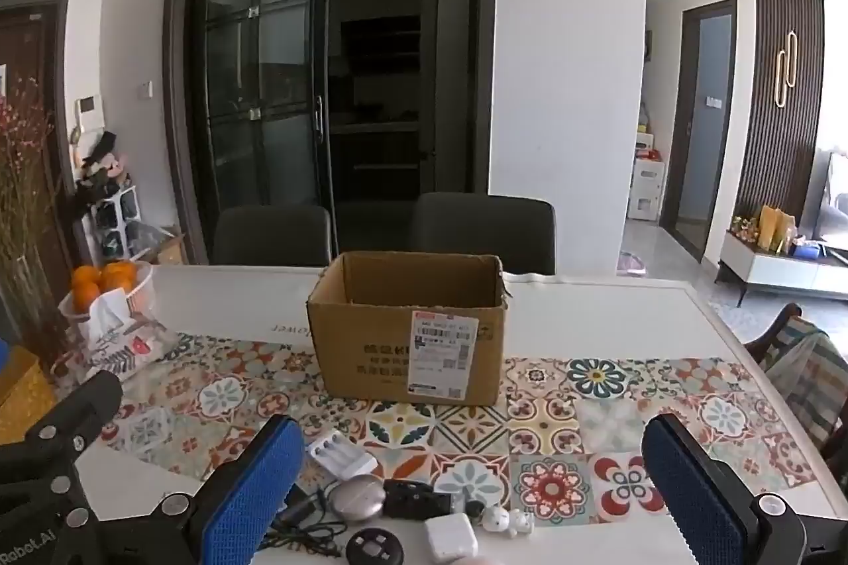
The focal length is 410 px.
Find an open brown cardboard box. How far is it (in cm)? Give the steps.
Location: (408, 335)
Endpoints: (308, 324), (504, 331)
Apparent span = √((504 − 308)² + (331 − 324)²) = 196 px
Actual span ≈ 23.8 cm
Distance from the camera = focal length × actual span ÷ apparent span = 410 × 23.8 ÷ 196 = 49.8 cm
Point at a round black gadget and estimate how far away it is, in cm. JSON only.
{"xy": [375, 555], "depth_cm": 31.4}
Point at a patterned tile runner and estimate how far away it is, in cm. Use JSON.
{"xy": [600, 428], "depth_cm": 50.1}
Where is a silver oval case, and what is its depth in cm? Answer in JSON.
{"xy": [356, 499], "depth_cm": 36.8}
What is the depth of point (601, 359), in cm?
63.0
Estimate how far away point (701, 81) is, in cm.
295.3
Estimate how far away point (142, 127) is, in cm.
145.7
